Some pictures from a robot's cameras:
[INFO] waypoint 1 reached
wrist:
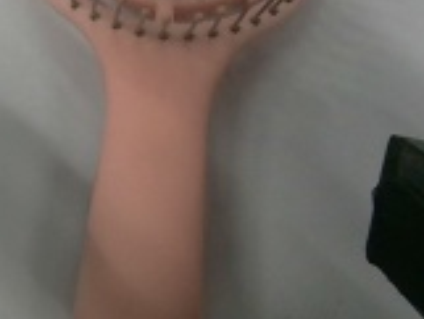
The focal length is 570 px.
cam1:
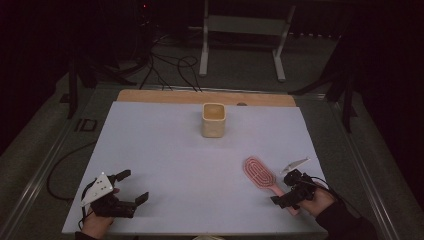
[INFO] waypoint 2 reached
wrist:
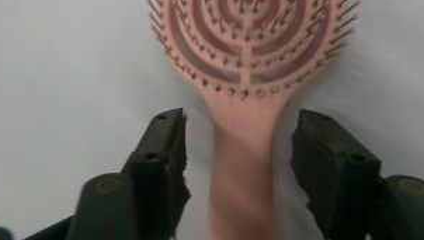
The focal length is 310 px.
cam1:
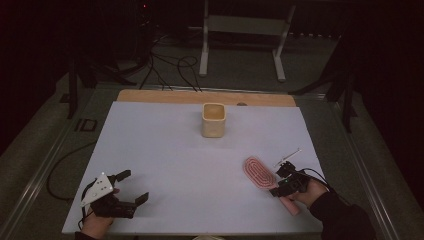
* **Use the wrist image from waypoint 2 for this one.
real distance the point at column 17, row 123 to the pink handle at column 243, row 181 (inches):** 4.1
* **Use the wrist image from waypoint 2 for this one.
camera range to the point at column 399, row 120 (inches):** 4.7
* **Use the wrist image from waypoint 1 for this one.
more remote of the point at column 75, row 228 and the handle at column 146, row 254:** point at column 75, row 228
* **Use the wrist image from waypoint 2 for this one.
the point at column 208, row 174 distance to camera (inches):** 5.0
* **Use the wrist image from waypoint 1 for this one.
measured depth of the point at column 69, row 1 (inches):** 4.6
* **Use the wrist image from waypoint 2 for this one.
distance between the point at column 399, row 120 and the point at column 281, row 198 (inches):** 2.2
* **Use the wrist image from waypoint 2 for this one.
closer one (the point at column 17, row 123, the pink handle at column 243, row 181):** pink handle at column 243, row 181
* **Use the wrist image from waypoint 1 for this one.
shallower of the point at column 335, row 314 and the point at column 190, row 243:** point at column 190, row 243
